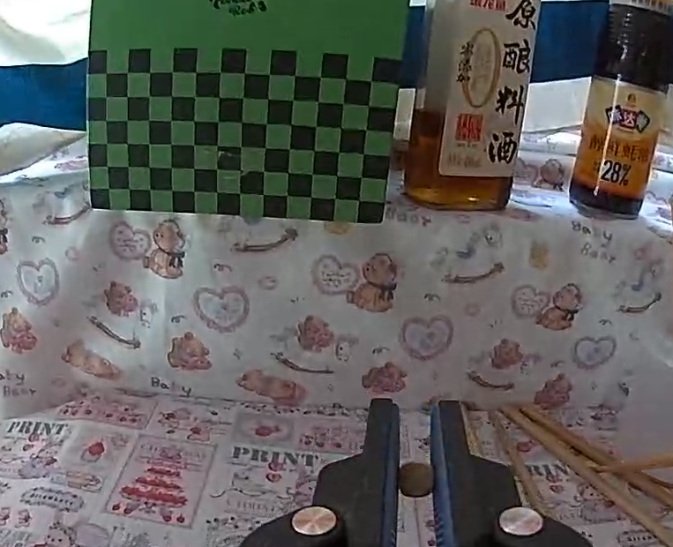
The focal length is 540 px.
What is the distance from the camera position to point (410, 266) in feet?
1.10

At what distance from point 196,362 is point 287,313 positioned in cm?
7.4

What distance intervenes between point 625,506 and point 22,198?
17.20 inches

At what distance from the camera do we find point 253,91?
10.67 inches

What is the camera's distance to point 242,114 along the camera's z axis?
27.6 centimetres

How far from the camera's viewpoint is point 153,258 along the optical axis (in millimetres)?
332

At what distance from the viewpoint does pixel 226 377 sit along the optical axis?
358 millimetres

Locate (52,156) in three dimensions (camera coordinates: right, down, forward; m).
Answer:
(-0.220, -0.088, 0.368)

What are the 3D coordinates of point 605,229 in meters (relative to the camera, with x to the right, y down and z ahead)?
(0.181, -0.030, 0.334)

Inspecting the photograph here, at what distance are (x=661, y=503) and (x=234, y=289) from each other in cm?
30.9

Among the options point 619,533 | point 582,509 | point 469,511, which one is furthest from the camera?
point 582,509

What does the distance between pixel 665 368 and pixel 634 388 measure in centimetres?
4.4

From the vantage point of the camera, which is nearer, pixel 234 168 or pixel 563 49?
pixel 234 168

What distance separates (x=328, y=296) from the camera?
0.34 m

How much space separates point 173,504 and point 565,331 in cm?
28.4

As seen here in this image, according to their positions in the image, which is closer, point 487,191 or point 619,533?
point 619,533

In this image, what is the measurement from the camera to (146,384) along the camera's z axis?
1.198ft

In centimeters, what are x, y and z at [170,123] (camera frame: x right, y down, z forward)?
(-9.2, -8.1, 27.8)

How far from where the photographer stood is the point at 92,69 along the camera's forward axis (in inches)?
10.39

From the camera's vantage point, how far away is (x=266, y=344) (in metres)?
0.35

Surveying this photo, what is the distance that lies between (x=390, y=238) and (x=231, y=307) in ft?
0.36

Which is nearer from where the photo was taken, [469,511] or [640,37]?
[469,511]

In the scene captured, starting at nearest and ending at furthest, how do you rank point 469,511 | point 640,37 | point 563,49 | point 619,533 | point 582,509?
point 469,511, point 619,533, point 582,509, point 640,37, point 563,49
